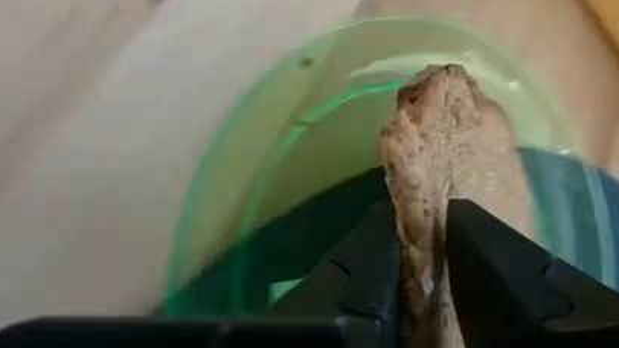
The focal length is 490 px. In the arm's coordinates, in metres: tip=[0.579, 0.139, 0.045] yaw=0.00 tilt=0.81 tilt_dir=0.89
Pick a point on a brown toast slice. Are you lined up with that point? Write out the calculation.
Brown toast slice: pixel (436, 156)
Where the gripper would land if it went straight down: (431, 213)
Offset right in the picture ≈ 0.000 m
Offset up in the picture ≈ 0.013 m
Picture right, in the arm's axes = (cos(yaw), sin(yaw)) = (cos(0.00), sin(0.00)) = (1.000, 0.000)
Picture up, in the arm's axes = (-sin(yaw), cos(yaw)) = (0.000, 1.000)
Move = offset right × picture right + offset up × picture up = 0.000 × (1.000, 0.000) + 0.013 × (0.000, 1.000) = (0.000, 0.013) m
Goal = tip + move = (0.579, 0.139) + (0.000, 0.013) = (0.579, 0.152) m
Length of the move = √(0.000² + 0.013²) = 0.013 m
Lined up (within 0.02 m)? 0.013 < 0.02, so yes
